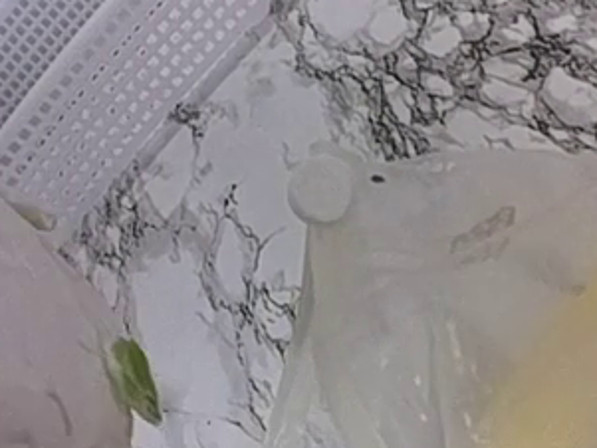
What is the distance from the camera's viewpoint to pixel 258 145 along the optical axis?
40.7cm

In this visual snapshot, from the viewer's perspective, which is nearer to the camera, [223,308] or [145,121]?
[223,308]

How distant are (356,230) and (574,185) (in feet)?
0.355

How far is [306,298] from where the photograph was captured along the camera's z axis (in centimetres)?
33.1

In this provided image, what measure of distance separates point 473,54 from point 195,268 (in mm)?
194

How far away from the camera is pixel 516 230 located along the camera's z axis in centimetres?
27.6

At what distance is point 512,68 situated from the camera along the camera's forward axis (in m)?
0.320

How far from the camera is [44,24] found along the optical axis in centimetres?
58.9

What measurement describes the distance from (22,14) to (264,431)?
459 mm

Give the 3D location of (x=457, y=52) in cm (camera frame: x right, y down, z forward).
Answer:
(8.2, -9.1, 34.7)

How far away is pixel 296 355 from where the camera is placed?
12.56 inches

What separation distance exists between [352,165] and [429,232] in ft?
0.217

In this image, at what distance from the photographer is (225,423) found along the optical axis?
1.074ft

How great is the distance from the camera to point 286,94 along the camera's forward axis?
41.3 centimetres

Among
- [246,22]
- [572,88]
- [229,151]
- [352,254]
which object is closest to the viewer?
[572,88]

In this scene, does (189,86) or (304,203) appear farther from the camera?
(189,86)

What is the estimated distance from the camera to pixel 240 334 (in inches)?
13.64

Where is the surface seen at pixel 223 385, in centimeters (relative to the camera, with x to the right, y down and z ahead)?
(-3.9, 8.1, 33.9)

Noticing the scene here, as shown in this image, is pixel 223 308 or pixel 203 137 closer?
pixel 223 308

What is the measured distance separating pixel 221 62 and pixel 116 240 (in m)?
0.141

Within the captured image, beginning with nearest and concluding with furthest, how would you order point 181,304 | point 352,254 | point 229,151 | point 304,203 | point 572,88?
point 572,88
point 352,254
point 304,203
point 181,304
point 229,151

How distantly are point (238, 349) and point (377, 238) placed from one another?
9.1 cm

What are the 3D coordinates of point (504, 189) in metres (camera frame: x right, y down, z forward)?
(0.090, -0.016, 0.291)
